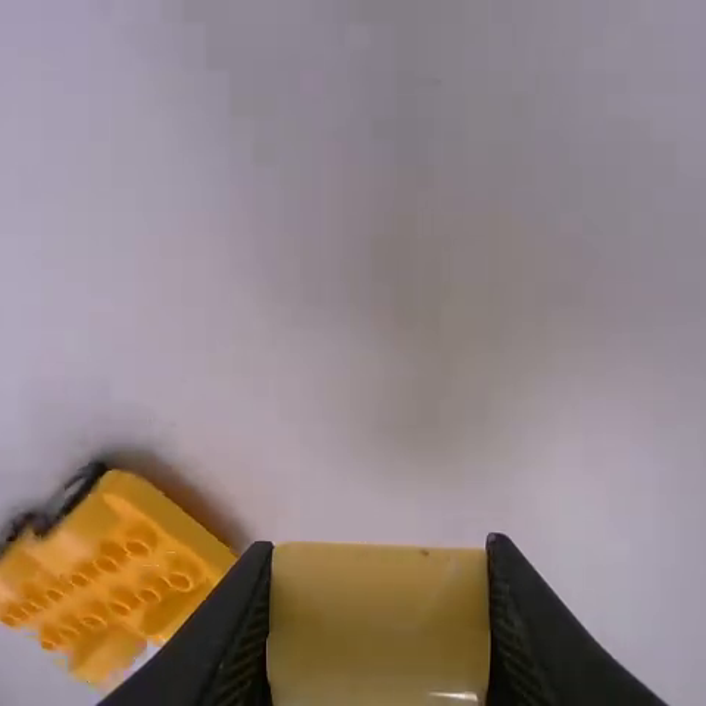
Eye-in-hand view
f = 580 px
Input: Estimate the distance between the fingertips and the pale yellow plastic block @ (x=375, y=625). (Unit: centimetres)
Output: 1.4 centimetres
